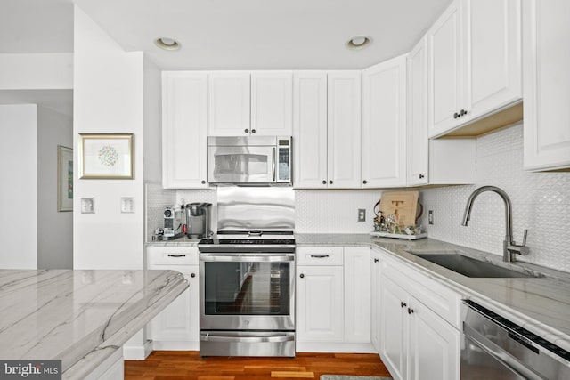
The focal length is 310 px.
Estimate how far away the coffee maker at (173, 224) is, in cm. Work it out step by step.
Edge pixels: (173, 206), (173, 238)
True span ≈ 28.0 cm
Span in the image = 238 - 206 = 32 px
Depth = focal length · true span / span in the image = 310 · 28.0 / 32 = 271.2 cm
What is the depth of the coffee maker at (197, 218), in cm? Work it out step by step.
Edge pixels: (198, 202), (198, 238)
True span ≈ 32.1 cm
Span in the image = 238 - 202 = 36 px
Depth = focal length · true span / span in the image = 310 · 32.1 / 36 = 276.4 cm
